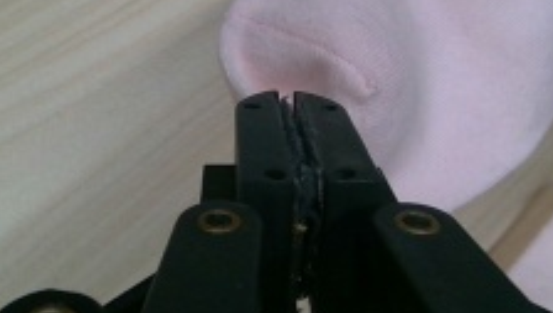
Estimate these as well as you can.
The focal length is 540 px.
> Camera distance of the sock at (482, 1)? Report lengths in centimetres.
12.2 cm
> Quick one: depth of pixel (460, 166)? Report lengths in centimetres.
12.1 cm
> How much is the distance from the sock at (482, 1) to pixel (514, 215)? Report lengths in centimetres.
9.5 cm
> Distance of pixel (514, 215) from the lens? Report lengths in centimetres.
19.1 cm
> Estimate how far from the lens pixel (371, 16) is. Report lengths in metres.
0.110 m
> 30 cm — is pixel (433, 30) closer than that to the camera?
yes
